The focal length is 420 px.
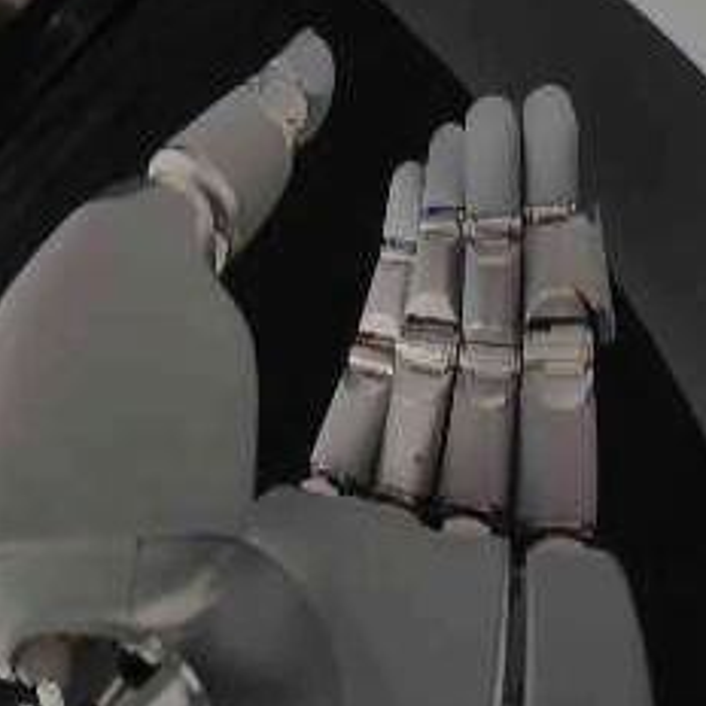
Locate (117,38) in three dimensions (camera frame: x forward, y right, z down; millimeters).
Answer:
(1241, -930, -986)

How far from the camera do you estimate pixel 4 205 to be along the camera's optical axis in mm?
1192

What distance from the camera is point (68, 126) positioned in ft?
3.941

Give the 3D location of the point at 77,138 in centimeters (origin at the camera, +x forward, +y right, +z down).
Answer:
(117.1, -99.3, -59.5)

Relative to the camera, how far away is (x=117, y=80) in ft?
3.886

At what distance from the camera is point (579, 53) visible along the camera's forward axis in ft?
0.687

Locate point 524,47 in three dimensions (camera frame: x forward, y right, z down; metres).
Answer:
(0.256, 0.135, -0.173)

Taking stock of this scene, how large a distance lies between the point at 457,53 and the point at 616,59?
20.3 centimetres

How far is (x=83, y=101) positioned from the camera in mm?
1207

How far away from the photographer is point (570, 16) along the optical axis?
0.196 meters

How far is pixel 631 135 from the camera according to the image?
0.692ft

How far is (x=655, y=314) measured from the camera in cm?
28.6

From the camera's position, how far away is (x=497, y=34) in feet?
0.911
